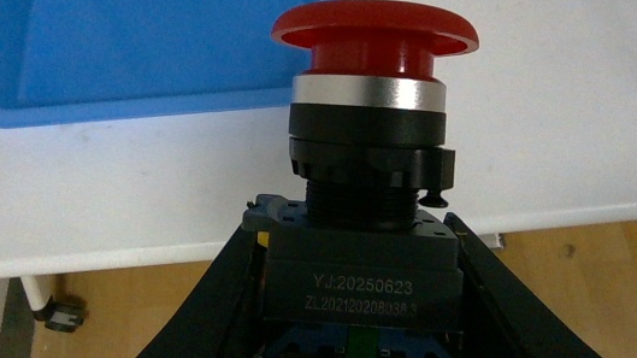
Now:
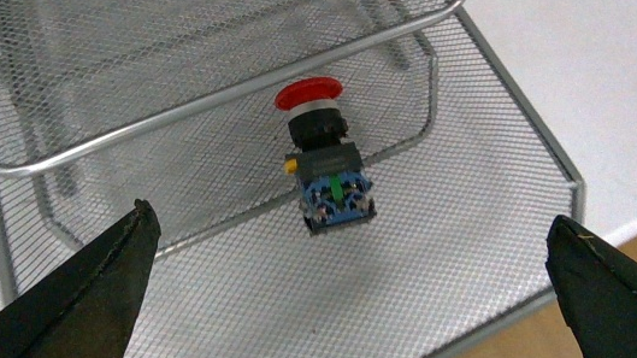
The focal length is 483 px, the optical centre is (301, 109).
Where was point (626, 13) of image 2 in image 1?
out of view
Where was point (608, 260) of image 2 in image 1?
on the gripper
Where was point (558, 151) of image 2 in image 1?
out of view
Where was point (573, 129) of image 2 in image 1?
out of view
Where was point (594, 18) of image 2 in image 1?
out of view
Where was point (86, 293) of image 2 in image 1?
on the gripper
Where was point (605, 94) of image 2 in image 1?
out of view
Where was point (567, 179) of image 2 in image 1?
out of view
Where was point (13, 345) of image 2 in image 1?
on the gripper
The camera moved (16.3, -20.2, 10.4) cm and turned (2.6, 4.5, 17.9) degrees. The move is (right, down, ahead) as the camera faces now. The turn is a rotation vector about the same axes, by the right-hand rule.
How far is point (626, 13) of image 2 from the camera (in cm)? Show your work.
In image 1: out of view, so can't triangulate
Depth: about 42.3 cm
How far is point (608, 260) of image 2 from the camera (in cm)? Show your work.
In image 1: it moves with the camera, so can't triangulate
Depth: about 8.3 cm
